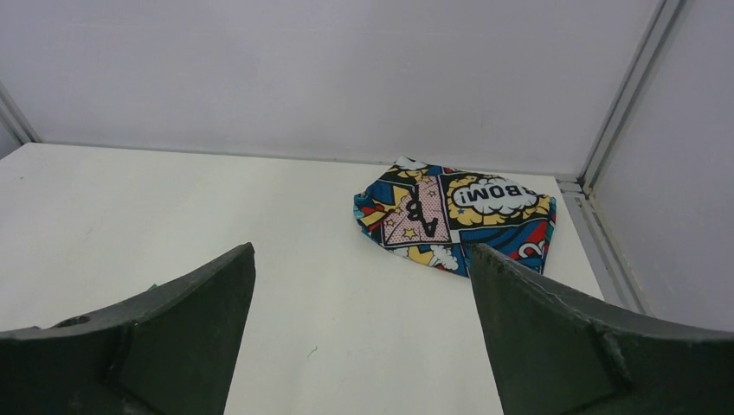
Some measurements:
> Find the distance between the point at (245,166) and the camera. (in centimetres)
73.0 cm
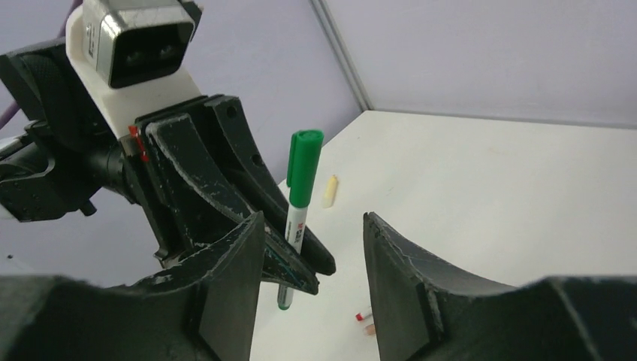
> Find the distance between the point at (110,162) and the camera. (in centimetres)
22.4 cm
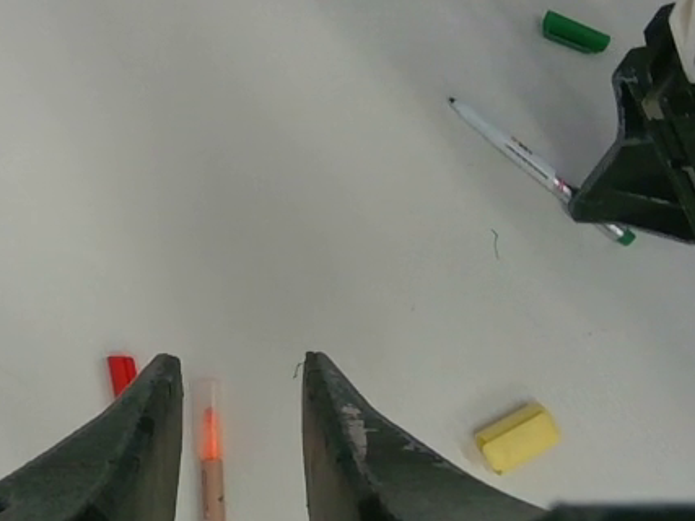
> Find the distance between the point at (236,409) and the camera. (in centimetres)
35.5 cm
